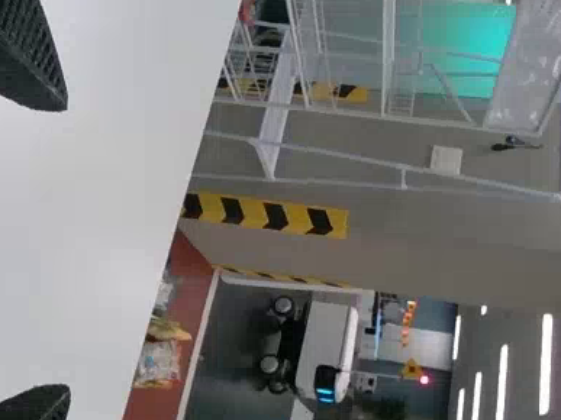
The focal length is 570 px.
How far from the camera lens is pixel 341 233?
7.743 ft

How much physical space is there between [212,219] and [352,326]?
8.139ft

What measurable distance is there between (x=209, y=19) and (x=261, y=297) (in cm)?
384.0

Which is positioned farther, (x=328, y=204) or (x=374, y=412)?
(x=374, y=412)

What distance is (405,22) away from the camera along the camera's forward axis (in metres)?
2.625

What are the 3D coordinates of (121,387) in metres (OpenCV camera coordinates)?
(-0.155, 0.174, 0.548)

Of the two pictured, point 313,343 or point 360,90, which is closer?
point 360,90

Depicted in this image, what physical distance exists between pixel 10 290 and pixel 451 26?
260.9 centimetres

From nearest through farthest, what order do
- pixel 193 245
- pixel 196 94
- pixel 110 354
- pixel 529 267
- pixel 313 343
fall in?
pixel 110 354
pixel 196 94
pixel 529 267
pixel 193 245
pixel 313 343

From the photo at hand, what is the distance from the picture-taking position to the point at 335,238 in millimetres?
2414

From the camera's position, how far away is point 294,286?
3170 mm

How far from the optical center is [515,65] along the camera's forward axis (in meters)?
1.666

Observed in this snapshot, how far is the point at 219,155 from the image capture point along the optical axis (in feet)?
8.317

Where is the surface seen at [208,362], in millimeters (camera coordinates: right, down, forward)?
(-433, 918, 3374)

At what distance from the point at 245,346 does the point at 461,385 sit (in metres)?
6.360

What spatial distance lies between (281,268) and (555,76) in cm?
164.6

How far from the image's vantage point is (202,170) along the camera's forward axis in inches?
99.33

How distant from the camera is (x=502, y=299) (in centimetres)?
269.2

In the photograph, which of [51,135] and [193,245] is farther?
[193,245]

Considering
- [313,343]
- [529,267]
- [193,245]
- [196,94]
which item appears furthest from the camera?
[313,343]

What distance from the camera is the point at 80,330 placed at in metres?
0.473

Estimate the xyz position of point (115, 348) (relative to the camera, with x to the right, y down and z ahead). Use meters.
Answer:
(-0.155, 0.131, 0.532)

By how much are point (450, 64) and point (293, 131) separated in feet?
2.409
